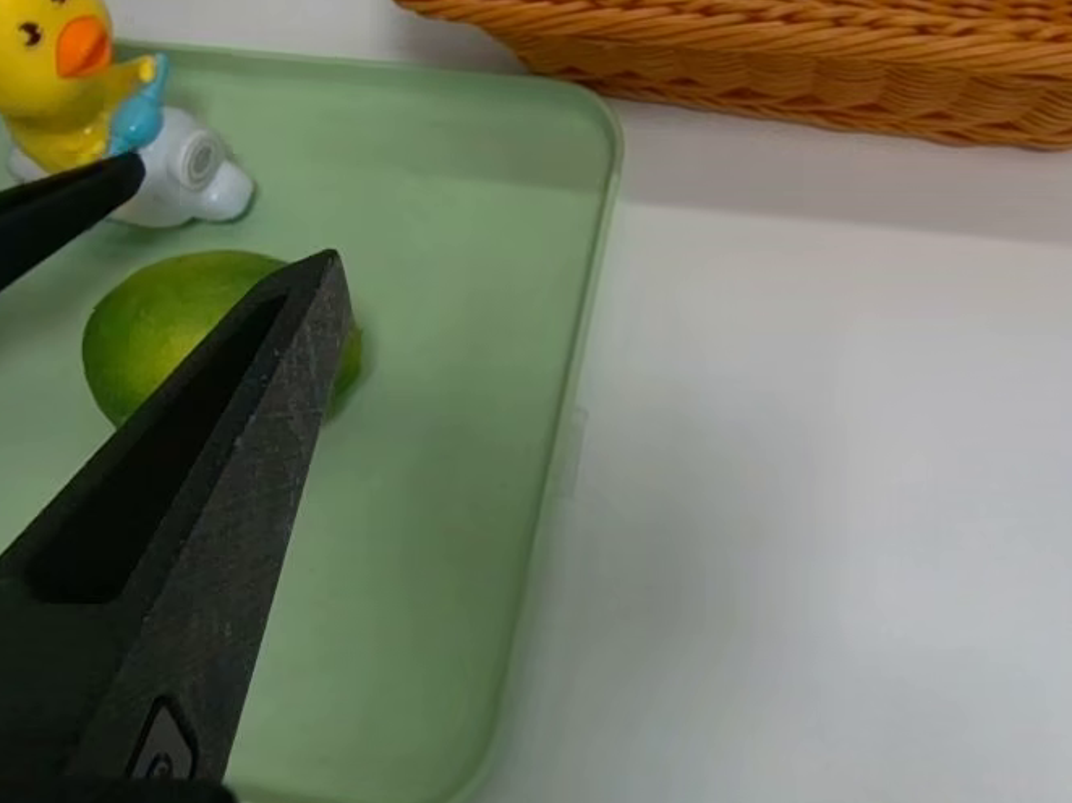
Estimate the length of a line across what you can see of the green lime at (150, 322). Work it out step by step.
True size ≈ 5.7 cm
Edge pixels: (88, 384), (224, 251)
Apparent size = √((224 − 88)² + (384 − 251)²) = 190 px
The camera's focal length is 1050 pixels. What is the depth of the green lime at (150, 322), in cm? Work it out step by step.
Distance from the camera = focal length × true size / apparent size = 1050 × 5.7 / 190 = 31.5 cm
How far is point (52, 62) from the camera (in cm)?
31.8
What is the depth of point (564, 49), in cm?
38.1
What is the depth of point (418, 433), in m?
0.356
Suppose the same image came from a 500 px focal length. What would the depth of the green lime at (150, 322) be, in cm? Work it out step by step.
Distance from the camera = focal length × true size / apparent size = 500 × 5.7 / 190 = 15.0 cm
